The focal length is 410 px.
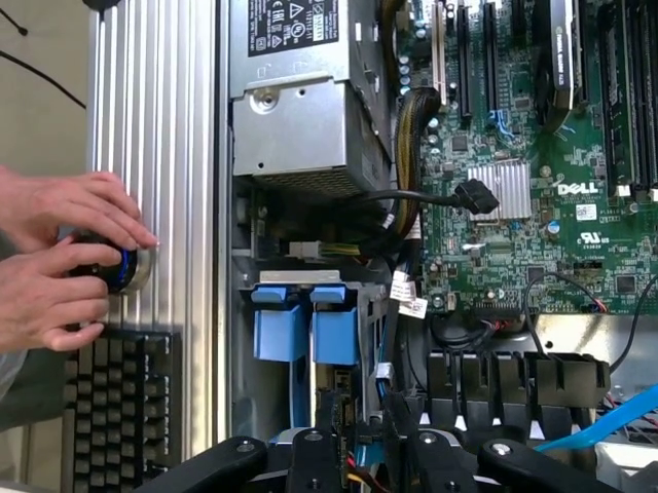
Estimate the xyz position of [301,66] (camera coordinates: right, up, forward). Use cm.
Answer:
(-1.4, 9.6, 20.8)

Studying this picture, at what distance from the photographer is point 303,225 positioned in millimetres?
289

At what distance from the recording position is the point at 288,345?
213 millimetres

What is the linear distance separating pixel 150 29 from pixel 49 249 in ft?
0.882

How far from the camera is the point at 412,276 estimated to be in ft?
0.918

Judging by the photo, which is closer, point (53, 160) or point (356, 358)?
point (356, 358)

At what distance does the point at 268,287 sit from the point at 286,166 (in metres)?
0.064

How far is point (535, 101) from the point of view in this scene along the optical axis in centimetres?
30.1

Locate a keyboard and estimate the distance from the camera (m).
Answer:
[114, 402], 0.392 m

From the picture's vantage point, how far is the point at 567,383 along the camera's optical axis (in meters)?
0.230

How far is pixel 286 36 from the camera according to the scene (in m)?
0.211

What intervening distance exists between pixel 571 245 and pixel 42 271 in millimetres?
441

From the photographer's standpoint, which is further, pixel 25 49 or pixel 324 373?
pixel 25 49

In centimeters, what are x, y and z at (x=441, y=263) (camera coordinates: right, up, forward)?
(9.0, -1.0, 32.0)

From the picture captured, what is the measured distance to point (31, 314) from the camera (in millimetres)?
353

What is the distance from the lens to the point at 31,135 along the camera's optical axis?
1.511 meters

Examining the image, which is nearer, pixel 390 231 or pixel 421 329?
pixel 390 231

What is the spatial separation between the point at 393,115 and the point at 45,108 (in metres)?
1.661
